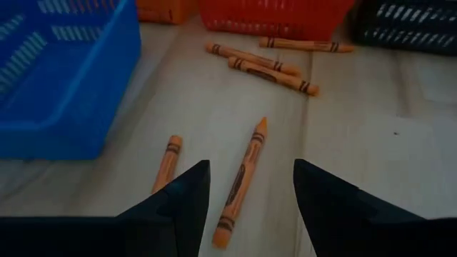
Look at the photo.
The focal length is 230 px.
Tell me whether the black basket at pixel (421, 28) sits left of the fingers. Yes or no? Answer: No.
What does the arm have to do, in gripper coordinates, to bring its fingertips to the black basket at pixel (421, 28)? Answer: Right 154 mm / up 67 mm / forward 121 mm.
